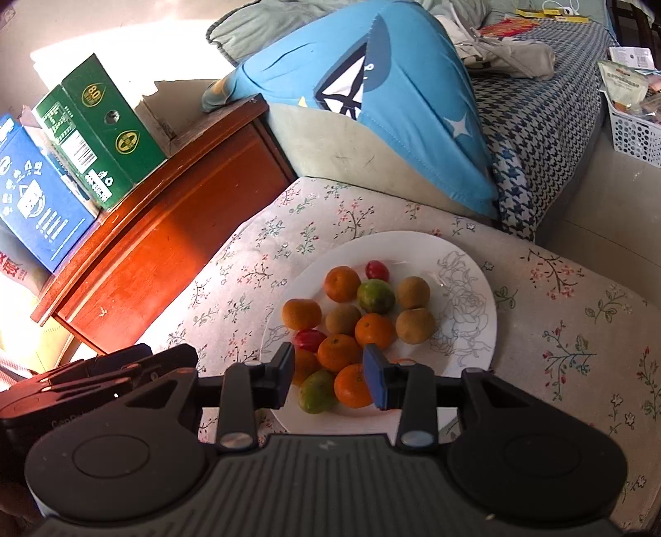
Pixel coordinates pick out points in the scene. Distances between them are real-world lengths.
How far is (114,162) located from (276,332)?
11.93 inches

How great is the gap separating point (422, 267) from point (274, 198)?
12.42 inches

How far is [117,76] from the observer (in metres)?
0.512

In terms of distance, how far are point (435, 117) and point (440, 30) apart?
0.080m

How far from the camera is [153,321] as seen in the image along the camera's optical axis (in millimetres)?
442

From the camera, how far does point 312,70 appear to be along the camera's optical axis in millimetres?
272

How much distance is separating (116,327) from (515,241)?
54.3 centimetres

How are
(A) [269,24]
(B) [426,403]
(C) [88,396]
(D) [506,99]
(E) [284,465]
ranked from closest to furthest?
1. (E) [284,465]
2. (B) [426,403]
3. (C) [88,396]
4. (D) [506,99]
5. (A) [269,24]

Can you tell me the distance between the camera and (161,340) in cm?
39.0

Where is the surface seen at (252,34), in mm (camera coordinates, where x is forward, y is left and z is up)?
(499, 159, 526)

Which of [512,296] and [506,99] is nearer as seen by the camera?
[512,296]

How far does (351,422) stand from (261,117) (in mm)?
450

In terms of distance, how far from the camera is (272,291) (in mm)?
347

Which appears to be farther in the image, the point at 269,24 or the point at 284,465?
the point at 269,24

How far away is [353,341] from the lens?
22.9cm

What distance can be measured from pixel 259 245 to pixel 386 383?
353mm

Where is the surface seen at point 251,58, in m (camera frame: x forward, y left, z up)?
(0.354, 0.107, 0.316)

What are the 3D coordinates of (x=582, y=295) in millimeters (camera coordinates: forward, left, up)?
(174, -196, -13)

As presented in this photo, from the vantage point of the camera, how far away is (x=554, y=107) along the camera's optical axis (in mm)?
349

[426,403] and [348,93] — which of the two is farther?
[348,93]

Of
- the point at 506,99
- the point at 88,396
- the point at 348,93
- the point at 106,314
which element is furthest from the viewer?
the point at 106,314

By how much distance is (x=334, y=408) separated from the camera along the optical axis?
21.6 centimetres

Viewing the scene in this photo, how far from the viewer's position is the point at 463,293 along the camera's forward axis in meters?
0.219
